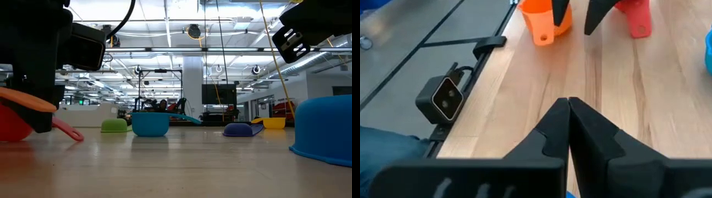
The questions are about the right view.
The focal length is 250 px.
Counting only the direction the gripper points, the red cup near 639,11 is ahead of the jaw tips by 266 millimetres.
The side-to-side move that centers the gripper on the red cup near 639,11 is 128 millimetres to the right.
